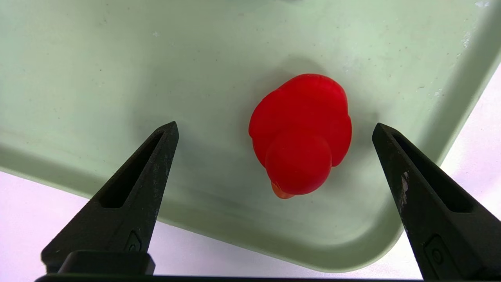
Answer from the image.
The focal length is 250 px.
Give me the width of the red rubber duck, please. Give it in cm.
4.3
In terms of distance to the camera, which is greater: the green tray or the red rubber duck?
green tray
